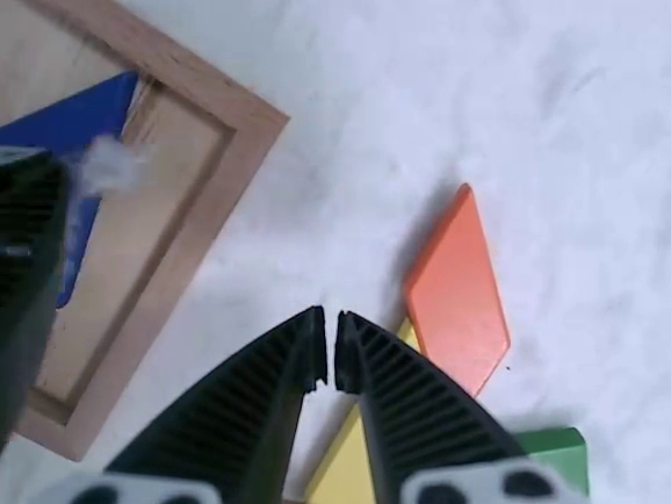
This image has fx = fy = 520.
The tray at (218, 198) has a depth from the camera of 0.141 metres.
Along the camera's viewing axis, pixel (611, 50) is 0.134 metres out.
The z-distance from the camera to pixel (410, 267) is 0.150 metres.
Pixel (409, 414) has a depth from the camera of 0.093 metres.
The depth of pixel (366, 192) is 0.145 metres.
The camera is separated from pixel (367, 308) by 0.153 metres.
